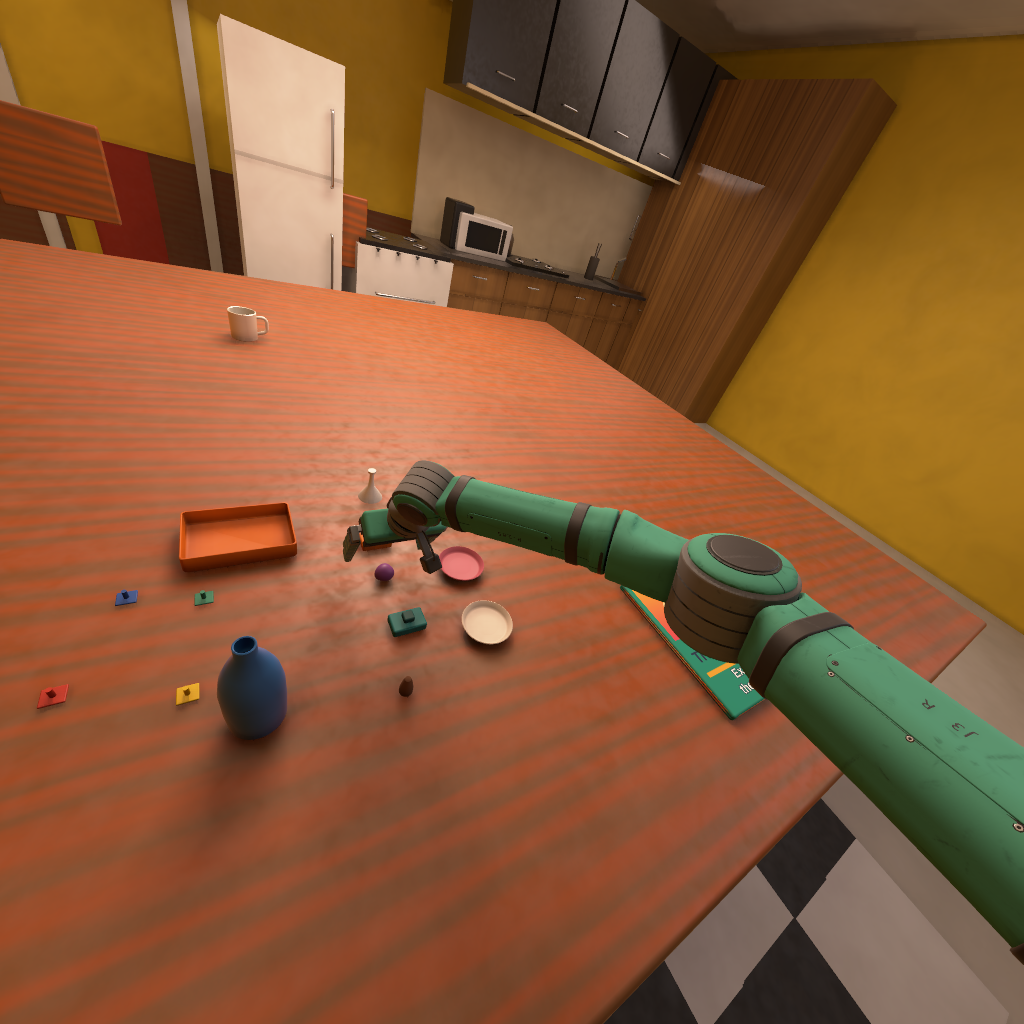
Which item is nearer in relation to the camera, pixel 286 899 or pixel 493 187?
pixel 286 899

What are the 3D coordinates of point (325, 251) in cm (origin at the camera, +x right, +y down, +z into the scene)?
(-122.8, -171.6, 273.8)

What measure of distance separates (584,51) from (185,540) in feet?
14.234

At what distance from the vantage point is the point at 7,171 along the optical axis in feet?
6.579

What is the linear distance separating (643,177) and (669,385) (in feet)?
8.346

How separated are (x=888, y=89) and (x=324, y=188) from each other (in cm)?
417.8

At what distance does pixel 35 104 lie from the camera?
104.55 inches

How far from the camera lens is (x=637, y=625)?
91.4 cm

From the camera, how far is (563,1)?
286.3 cm

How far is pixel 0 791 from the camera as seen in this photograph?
1.516 ft

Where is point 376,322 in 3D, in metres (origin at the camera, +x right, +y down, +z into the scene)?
(-0.657, -0.919, 2.017)

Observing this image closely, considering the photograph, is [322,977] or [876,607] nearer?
[322,977]

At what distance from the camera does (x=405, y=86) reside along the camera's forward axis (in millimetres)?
3400

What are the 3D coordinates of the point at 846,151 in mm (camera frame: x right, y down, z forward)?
(2523, -2719, 3135)

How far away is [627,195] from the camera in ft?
14.549

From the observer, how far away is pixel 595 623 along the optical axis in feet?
2.907

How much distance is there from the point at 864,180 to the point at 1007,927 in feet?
16.029

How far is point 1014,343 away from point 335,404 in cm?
420.9

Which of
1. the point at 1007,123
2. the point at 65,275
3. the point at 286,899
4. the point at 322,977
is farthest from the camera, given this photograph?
the point at 1007,123

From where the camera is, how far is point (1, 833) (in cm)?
43.8

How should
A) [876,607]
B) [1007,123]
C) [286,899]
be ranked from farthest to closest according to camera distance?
[1007,123] > [876,607] > [286,899]

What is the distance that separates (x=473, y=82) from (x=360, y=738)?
405.9 cm

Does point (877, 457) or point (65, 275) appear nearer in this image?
point (65, 275)
